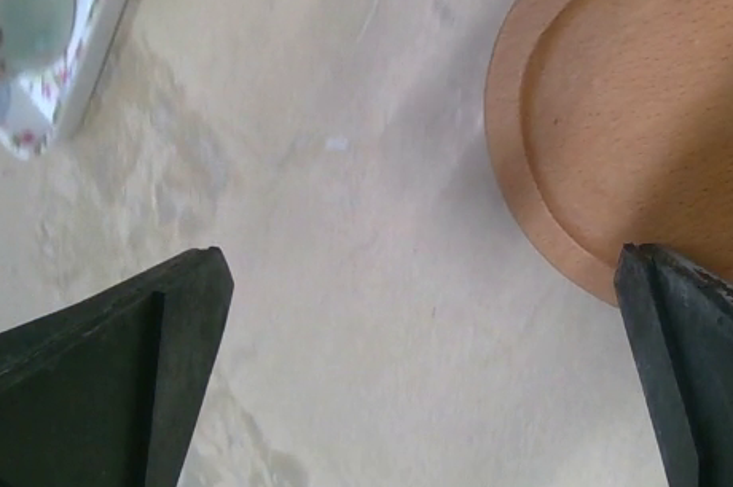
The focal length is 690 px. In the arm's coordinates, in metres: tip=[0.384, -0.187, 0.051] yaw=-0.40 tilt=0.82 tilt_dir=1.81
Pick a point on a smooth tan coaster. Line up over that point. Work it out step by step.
Smooth tan coaster: at (708, 83)
Where the gripper would land: (503, 219)
Gap right in the image ≈ 0.049 m
Gap up in the image ≈ 0.039 m
Image right, in the arm's axes = (cos(yaw), sin(yaw)) = (cos(-0.40), sin(-0.40)) = (0.921, -0.389)
Image up, in the arm's axes = (-sin(yaw), cos(yaw)) = (0.389, 0.921)
Move = gap right × image right + gap up × image up = 0.049 × (0.921, -0.389) + 0.039 × (0.389, 0.921) = (0.060, 0.017) m
Target = tip + move = (0.384, -0.187) + (0.060, 0.017) = (0.444, -0.170) m
Distance to move = √(0.060² + 0.017²) = 0.062 m
Already lined up (within 0.02 m)? 0.062 ≥ 0.02, so no
